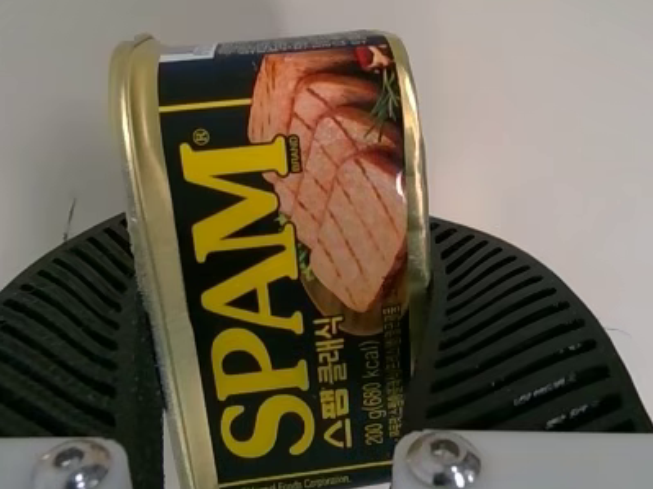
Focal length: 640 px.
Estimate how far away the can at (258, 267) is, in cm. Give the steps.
Physical size ≈ 4.8 cm
Opposite edges: (139, 285), (427, 243)
Apparent size = √((427 - 139)² + (285 - 243)²) = 291 px
Depth = focal length · physical size / apparent size = 640 · 4.8 / 291 = 10.6 cm
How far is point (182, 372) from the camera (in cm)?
10.7
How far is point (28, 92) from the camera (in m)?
0.176
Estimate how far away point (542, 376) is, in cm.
8.6
